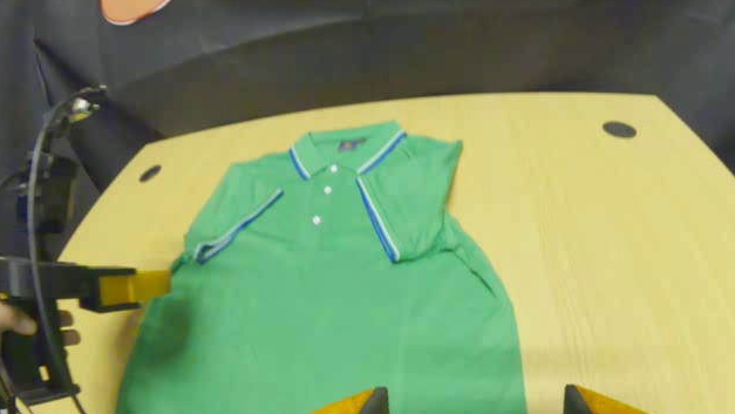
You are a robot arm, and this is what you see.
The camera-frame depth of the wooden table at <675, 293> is 24cm.
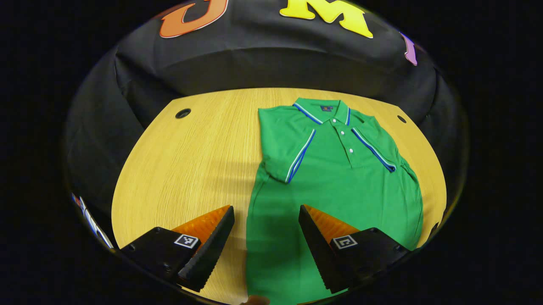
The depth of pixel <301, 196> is 18cm.
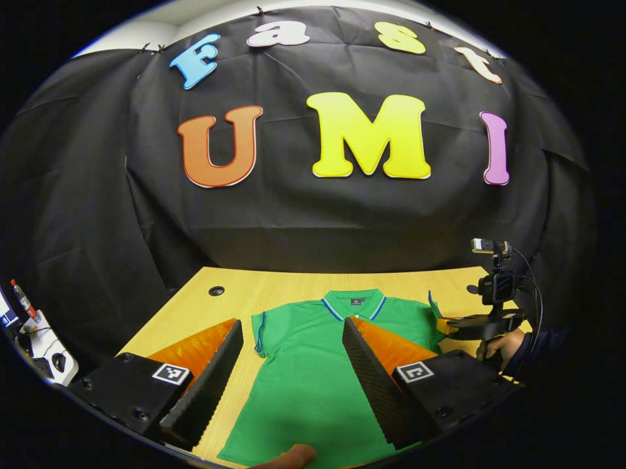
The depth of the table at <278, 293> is 57cm.
